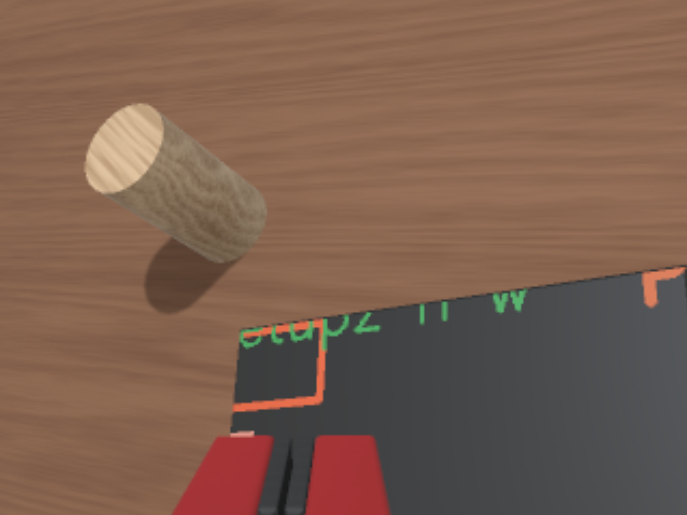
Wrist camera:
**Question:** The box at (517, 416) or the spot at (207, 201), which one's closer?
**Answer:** box at (517, 416)

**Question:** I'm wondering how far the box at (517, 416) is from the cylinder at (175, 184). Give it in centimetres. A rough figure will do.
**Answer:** 10

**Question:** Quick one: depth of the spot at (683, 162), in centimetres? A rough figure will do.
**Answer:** 18

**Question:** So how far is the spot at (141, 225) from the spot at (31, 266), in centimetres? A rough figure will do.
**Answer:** 5

